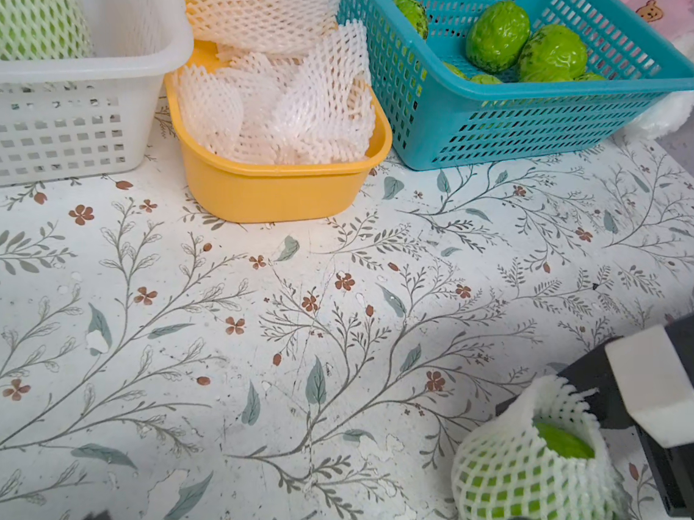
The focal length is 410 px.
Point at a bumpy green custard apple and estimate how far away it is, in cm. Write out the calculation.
Pixel: (497, 38)
Endpoints: (475, 23), (521, 49)
Span in the image = √((521 − 475)² + (49 − 23)²) = 53 px
True span ≈ 6.4 cm
Distance from the camera = focal length × true span ÷ span in the image = 410 × 6.4 ÷ 53 = 49.5 cm
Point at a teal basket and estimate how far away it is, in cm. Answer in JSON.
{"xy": [456, 121], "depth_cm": 33.5}
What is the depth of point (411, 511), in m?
0.242
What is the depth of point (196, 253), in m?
0.295
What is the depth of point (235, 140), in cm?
27.3
